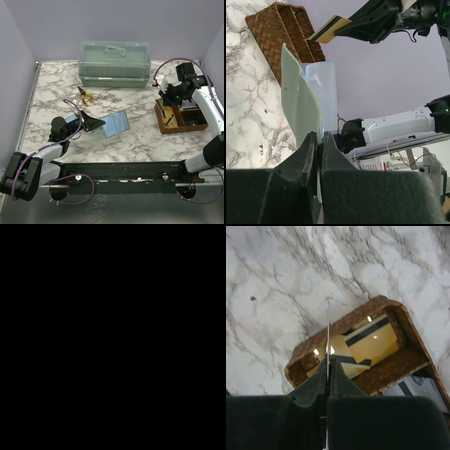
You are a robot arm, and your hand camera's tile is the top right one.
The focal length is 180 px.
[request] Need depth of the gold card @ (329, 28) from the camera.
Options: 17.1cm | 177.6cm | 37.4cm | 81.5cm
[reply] 37.4cm
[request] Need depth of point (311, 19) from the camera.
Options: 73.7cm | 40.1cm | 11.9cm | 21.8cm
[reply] 73.7cm
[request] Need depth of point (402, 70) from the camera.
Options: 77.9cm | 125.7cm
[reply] 77.9cm
